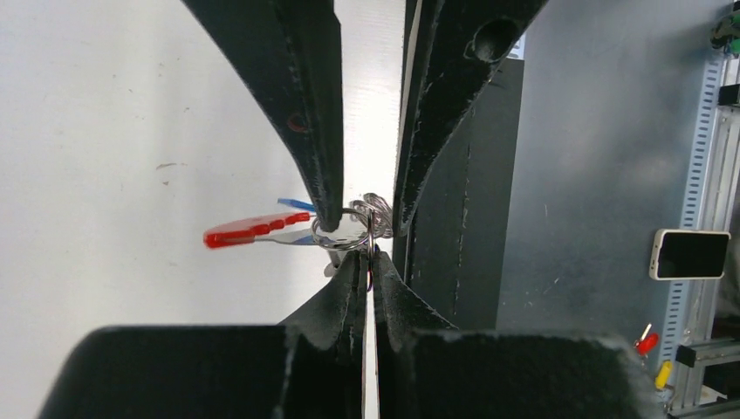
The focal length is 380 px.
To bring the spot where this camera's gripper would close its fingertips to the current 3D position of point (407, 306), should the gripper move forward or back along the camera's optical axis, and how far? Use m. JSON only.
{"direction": "back", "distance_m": 0.061}

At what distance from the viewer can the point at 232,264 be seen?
1.260 ft

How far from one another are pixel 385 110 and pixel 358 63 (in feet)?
0.185

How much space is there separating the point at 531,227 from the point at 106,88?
0.494 m

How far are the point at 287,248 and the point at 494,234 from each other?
25.7cm

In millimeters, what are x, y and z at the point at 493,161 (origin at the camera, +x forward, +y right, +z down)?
(467, 147, -63)

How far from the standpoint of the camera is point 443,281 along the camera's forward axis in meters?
0.466

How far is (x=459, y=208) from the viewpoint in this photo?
1.511ft

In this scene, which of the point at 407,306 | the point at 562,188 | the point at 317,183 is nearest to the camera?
the point at 407,306

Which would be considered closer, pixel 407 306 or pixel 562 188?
pixel 407 306

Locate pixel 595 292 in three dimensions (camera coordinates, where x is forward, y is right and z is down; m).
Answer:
(0.555, 0.327, 0.118)

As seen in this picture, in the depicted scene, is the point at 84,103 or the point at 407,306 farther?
the point at 84,103

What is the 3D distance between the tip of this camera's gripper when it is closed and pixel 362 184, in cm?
27.3

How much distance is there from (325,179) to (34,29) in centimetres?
36.2

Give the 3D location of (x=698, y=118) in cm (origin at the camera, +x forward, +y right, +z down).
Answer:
(58.0, 50.2, -14.6)

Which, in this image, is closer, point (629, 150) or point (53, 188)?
point (53, 188)

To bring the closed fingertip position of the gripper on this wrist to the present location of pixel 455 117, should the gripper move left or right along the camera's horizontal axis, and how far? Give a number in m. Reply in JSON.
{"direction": "right", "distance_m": 0.020}

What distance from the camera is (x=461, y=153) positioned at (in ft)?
1.484

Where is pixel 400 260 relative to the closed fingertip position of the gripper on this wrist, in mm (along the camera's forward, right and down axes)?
(296, 31, 38)

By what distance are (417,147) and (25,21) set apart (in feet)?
1.287

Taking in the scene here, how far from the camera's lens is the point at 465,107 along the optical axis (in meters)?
0.082

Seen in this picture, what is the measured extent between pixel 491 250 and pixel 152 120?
1.320ft

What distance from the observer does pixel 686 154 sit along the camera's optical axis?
0.582 meters

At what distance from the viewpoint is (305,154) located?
10.1 centimetres

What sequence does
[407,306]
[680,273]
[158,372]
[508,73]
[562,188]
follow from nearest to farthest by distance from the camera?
[158,372] < [407,306] < [508,73] < [562,188] < [680,273]

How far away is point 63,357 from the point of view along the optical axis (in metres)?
0.346

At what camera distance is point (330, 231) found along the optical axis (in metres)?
0.135
